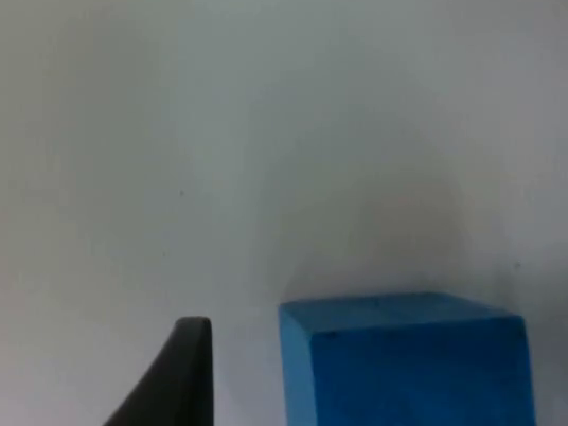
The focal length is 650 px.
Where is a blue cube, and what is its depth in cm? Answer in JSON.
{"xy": [406, 361], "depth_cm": 14.4}
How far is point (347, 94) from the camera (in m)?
0.20
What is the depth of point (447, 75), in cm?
20.1
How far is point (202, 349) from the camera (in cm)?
10.1
